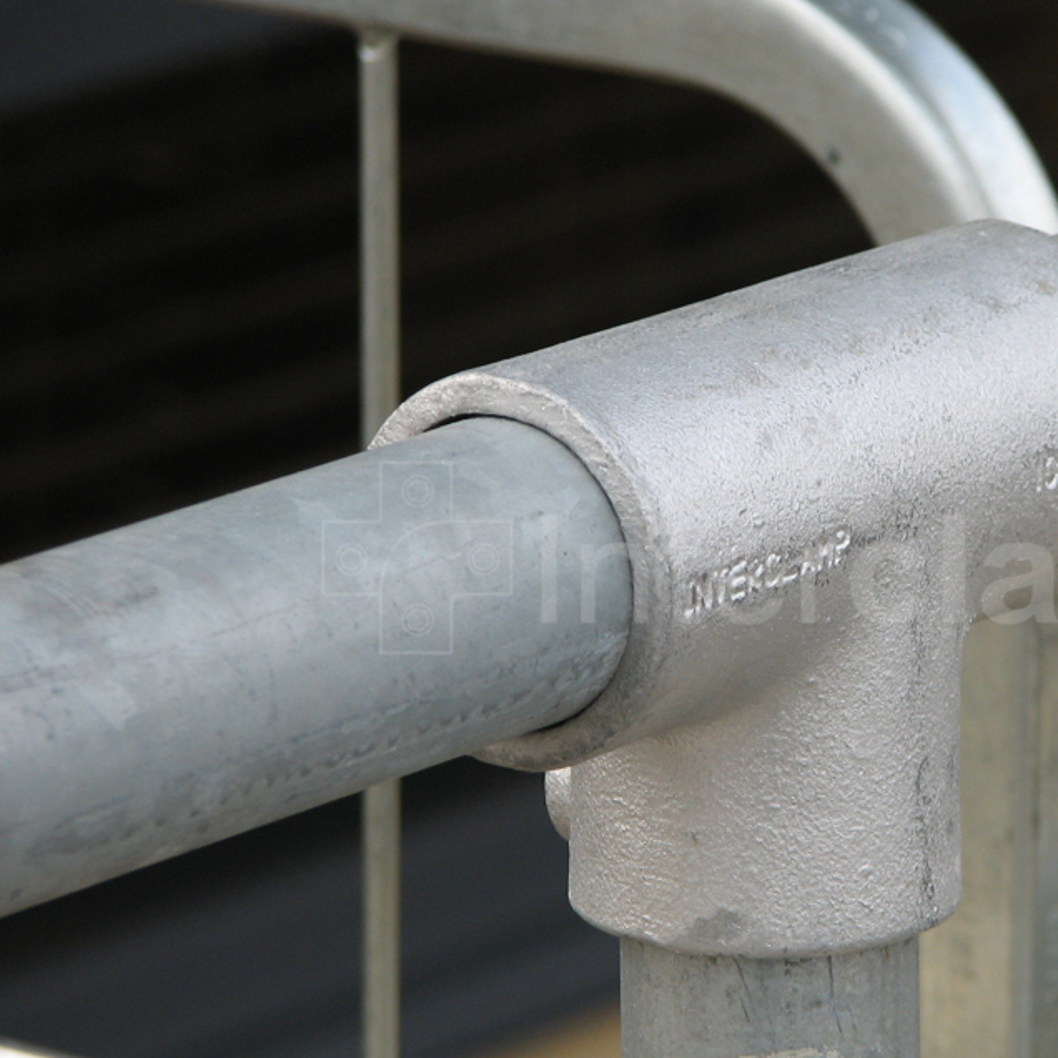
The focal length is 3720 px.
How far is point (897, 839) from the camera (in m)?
0.510
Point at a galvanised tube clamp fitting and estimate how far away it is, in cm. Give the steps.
Position in the image: (820, 568)
Endpoints: (647, 940), (987, 222)
Apparent size = √((987 - 647)² + (940 - 222)²) = 794 px
Actual size ≈ 10.8 cm
Distance from the camera = focal length × actual size / apparent size = 3720 × 10.8 / 794 = 50.6 cm
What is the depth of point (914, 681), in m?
0.512
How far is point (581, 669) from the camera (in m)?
0.487
